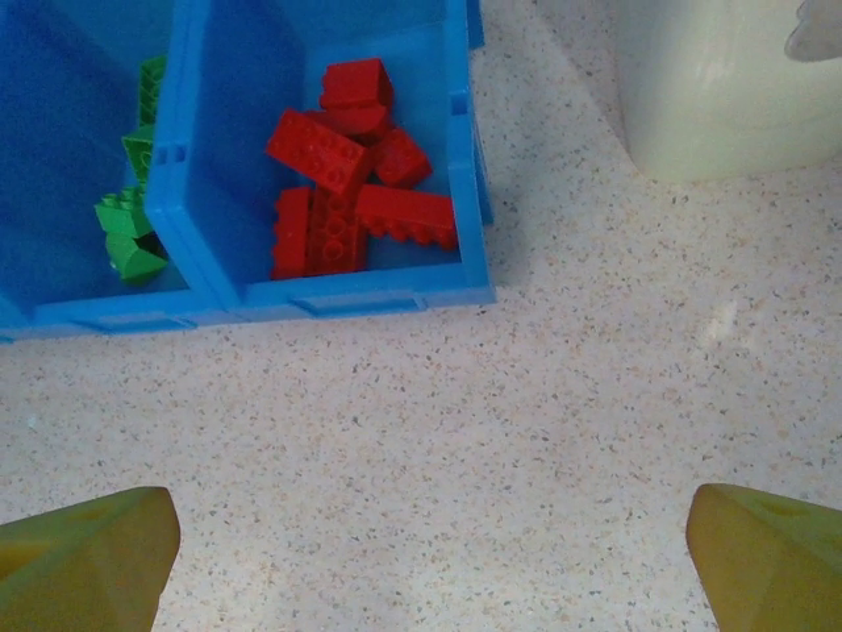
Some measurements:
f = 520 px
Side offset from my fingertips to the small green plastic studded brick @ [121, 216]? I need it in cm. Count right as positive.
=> -20.5
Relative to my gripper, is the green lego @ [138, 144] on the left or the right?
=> left
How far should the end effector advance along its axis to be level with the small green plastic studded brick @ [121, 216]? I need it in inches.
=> 10.6
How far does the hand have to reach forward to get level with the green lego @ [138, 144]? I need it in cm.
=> 30.5
